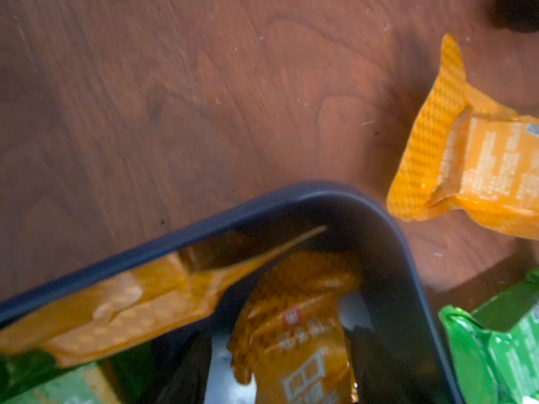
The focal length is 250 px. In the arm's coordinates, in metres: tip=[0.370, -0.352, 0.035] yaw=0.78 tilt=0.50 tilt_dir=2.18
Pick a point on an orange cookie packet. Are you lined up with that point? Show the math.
Orange cookie packet: pixel (484, 159)
Where the gripper would land: (284, 335)
Offset right in the picture ≈ 0.099 m
Offset up in the picture ≈ 0.068 m
Picture right, in the arm's axes = (cos(yaw), sin(yaw)) = (cos(0.78), sin(0.78)) = (0.711, 0.703)
Picture up, in the arm's axes = (-sin(yaw), cos(yaw)) = (-0.703, 0.711)
Move = offset right × picture right + offset up × picture up = 0.099 × (0.711, 0.703) + 0.068 × (-0.703, 0.711) = (0.023, 0.118) m
New position = tip + move = (0.370, -0.352) + (0.023, 0.118) = (0.393, -0.234) m
Length of the move = √(0.023² + 0.118²) = 0.120 m
Lined up (within 0.02 m)? 0.120 ≥ 0.02, so no
